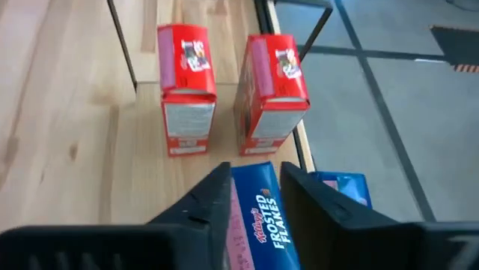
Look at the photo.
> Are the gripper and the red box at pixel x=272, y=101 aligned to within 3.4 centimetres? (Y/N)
Y
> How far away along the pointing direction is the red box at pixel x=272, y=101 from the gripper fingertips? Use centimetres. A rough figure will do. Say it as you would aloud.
Eight centimetres
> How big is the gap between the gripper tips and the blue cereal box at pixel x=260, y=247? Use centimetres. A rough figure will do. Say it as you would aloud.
Five centimetres
